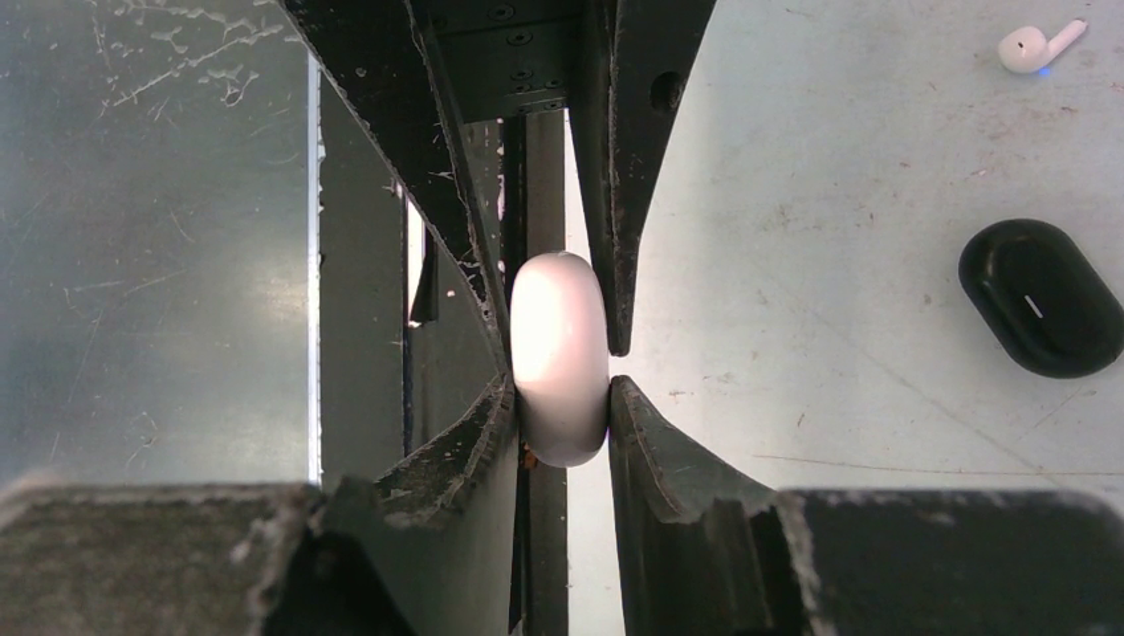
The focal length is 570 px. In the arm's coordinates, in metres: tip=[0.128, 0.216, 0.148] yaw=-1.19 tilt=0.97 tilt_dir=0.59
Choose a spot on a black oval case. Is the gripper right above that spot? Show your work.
Black oval case: pixel (1039, 294)
Going straight down, the gripper lands at: (563, 387)
Offset right in the image ≈ 0.154 m
Offset up in the image ≈ 0.029 m
Image right, in the arm's axes = (cos(yaw), sin(yaw)) = (cos(-1.19), sin(-1.19)) = (0.372, -0.928)
Image up, in the arm's axes = (-sin(yaw), cos(yaw)) = (0.928, 0.372)
Move = offset right · image right + offset up · image up = 0.154 · (0.372, -0.928) + 0.029 · (0.928, 0.372) = (0.084, -0.132) m
Target = tip + move = (0.128, 0.216) + (0.084, -0.132) = (0.212, 0.084) m
Length of the move = √(0.084² + (-0.132)²) = 0.156 m
Lined up (within 0.02 m)? 0.156 ≥ 0.02, so no
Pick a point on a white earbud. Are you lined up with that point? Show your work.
White earbud: pixel (1027, 52)
Going straight down, the gripper lands at: (563, 387)
Offset right in the image ≈ 0.158 m
Offset up in the image ≈ 0.128 m
Image right, in the arm's axes = (cos(yaw), sin(yaw)) = (cos(-1.19), sin(-1.19)) = (0.372, -0.928)
Image up, in the arm's axes = (-sin(yaw), cos(yaw)) = (0.928, 0.372)
Move = offset right · image right + offset up · image up = 0.158 · (0.372, -0.928) + 0.128 · (0.928, 0.372) = (0.178, -0.099) m
Target = tip + move = (0.128, 0.216) + (0.178, -0.099) = (0.306, 0.117) m
Length of the move = √(0.178² + (-0.099)²) = 0.204 m
Lined up (within 0.02 m)? 0.204 ≥ 0.02, so no
